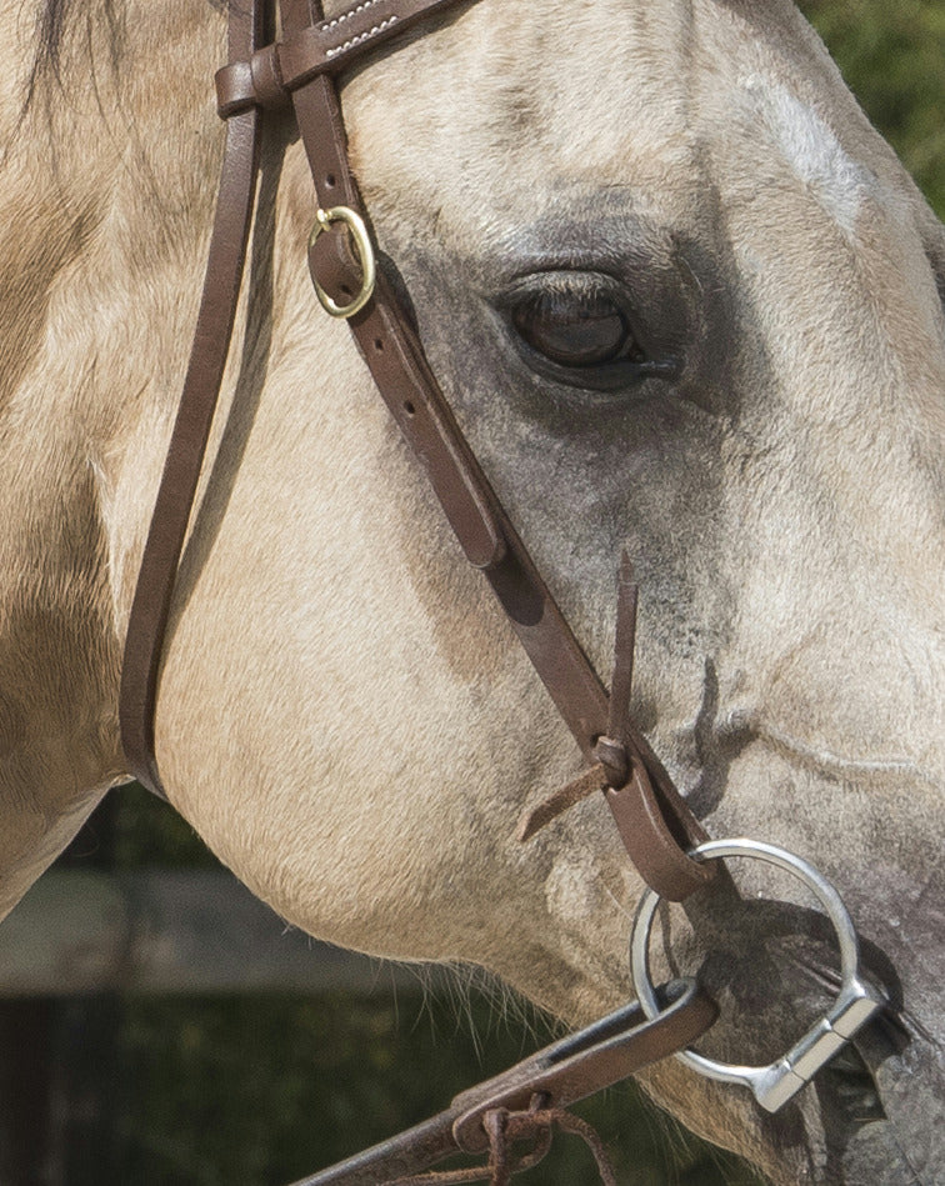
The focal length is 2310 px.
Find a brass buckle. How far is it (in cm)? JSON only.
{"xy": [361, 258], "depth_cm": 77.2}
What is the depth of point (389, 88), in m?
0.788
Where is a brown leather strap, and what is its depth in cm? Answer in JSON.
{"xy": [496, 525], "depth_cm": 76.2}
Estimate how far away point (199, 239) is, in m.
0.815
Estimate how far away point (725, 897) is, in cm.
76.3
